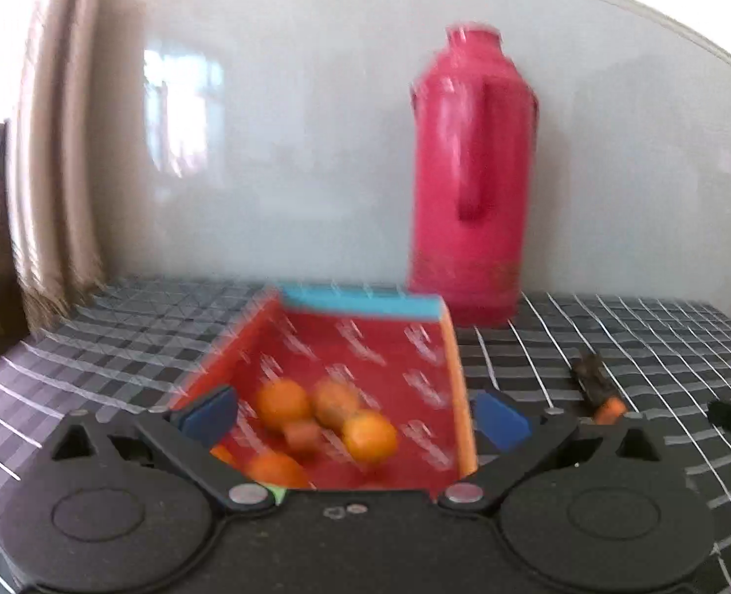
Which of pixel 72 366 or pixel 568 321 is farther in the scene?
pixel 568 321

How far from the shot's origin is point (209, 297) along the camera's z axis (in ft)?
1.562

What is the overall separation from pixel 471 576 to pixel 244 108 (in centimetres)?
59.2

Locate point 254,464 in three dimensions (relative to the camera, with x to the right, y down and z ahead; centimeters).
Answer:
(-5.7, 8.7, 17.1)

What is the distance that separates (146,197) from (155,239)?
0.079 metres

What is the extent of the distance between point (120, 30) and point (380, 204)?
623 mm

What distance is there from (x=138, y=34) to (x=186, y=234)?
41.5 centimetres

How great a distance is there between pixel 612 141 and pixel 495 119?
28.9 cm

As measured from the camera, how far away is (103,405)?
246 mm

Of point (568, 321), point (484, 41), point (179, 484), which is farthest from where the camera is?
point (568, 321)

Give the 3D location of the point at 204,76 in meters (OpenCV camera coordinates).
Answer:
(-0.258, -0.358, 0.472)

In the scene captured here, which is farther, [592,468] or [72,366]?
[72,366]

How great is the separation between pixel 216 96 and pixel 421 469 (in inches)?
22.55

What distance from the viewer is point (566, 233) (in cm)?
50.2

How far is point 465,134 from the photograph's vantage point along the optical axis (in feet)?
1.026

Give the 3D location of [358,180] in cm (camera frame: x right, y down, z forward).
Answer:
(-1.0, -16.9, 51.3)

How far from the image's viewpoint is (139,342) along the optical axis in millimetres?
349

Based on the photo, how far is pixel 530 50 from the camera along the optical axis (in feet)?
1.363

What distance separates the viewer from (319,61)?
0.457 metres

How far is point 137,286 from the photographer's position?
1.692ft

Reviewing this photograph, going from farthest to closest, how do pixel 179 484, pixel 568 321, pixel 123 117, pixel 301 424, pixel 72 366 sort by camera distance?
pixel 123 117, pixel 568 321, pixel 72 366, pixel 301 424, pixel 179 484

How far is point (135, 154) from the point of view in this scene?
52.2 cm

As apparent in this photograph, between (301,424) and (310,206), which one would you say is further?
(310,206)
